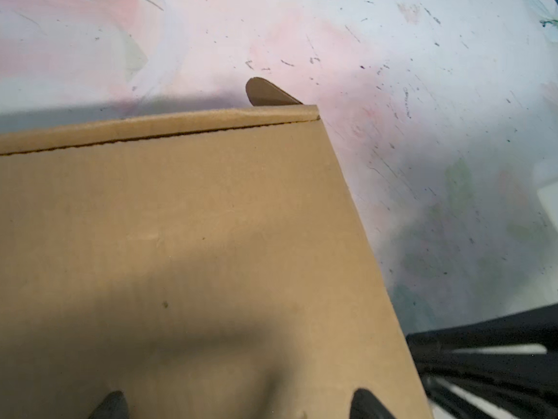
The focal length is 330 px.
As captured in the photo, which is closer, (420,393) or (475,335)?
(420,393)

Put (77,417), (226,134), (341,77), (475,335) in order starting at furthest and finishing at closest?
(341,77) > (475,335) > (226,134) > (77,417)

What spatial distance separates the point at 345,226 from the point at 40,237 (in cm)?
11.8

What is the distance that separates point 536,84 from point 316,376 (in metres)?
0.425

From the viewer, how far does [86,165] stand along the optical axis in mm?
110

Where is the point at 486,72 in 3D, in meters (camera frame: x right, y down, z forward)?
(0.203, -0.128, 0.360)

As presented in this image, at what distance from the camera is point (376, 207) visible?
234 millimetres

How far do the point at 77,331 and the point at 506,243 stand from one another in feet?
1.007

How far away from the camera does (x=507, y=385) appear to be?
0.150 meters

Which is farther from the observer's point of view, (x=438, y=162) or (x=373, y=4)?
(x=373, y=4)

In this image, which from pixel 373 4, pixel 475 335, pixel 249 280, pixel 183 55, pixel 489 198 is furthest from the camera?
pixel 373 4

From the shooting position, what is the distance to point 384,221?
0.762ft

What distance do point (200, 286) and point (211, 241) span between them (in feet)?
0.052

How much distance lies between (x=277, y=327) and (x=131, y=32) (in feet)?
0.596

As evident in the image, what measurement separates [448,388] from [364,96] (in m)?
0.190

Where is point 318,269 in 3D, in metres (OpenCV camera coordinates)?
(0.015, 0.023, 0.135)

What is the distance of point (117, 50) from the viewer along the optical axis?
18.2cm

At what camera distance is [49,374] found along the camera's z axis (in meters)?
0.083

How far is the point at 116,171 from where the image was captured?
113 mm

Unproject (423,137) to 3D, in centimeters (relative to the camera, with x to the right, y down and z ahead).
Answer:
(11.3, -5.3, 28.1)

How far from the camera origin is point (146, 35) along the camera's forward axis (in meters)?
0.194

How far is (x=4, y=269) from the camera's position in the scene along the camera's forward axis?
0.087 m

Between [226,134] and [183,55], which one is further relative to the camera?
[183,55]
